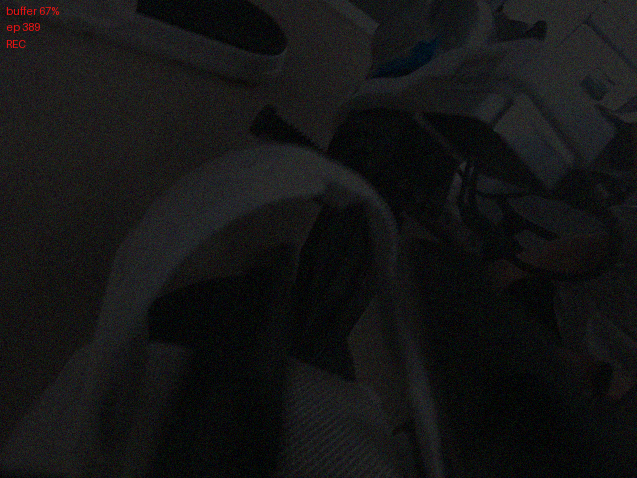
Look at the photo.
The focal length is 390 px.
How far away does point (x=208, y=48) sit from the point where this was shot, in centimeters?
about 25.3 centimetres
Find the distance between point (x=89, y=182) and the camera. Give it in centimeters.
about 16.8 centimetres
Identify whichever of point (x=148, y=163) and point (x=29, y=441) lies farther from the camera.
point (x=148, y=163)
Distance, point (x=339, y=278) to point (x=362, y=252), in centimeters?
about 1.4 centimetres
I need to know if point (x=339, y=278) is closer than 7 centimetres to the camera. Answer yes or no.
no
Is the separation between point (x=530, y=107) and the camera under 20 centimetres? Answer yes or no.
yes
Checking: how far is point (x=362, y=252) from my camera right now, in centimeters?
about 15.4 centimetres
